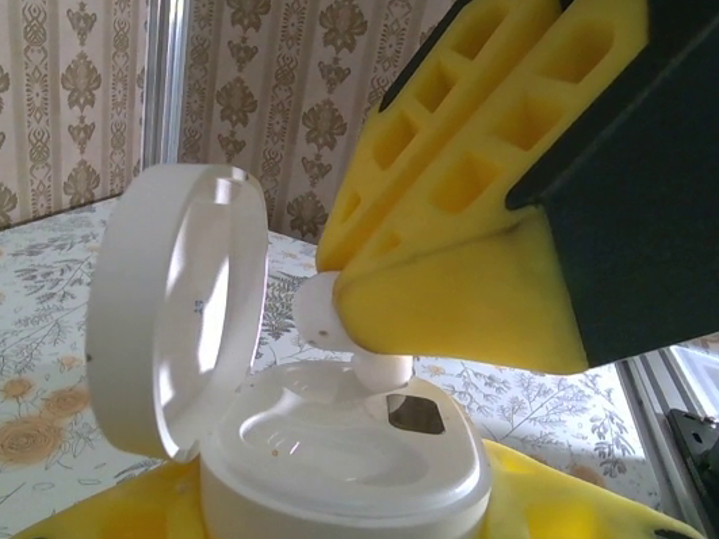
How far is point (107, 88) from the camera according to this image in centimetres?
70.9

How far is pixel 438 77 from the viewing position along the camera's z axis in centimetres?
10.0

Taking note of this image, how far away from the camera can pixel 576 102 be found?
0.068 metres

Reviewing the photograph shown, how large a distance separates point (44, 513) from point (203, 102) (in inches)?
25.65

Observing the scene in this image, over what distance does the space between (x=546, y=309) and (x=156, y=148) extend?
83.9 cm

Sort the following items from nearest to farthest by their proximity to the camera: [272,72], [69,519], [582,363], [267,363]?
[69,519] < [582,363] < [267,363] < [272,72]

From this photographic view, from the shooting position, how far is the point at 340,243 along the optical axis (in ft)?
0.313

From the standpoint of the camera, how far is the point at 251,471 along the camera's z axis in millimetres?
59

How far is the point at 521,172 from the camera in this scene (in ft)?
0.227

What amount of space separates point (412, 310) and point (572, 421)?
1.536 feet

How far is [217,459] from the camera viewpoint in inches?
2.48

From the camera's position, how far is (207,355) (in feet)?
0.289

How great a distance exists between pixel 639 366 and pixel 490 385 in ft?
0.753

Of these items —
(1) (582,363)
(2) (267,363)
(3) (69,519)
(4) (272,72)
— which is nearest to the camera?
(3) (69,519)

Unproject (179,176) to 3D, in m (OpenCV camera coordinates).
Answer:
(-0.023, -0.012, 0.067)

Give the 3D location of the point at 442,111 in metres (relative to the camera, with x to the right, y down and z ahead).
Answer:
(0.014, -0.027, 0.091)

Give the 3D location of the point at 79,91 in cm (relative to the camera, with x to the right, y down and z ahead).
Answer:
(-35.9, -22.8, 66.3)

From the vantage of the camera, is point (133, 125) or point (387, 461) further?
point (133, 125)

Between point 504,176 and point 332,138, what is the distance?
2.347ft

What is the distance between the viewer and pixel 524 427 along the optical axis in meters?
0.466

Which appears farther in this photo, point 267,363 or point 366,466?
point 267,363

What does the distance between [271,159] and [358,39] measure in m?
0.211

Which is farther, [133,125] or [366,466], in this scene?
[133,125]
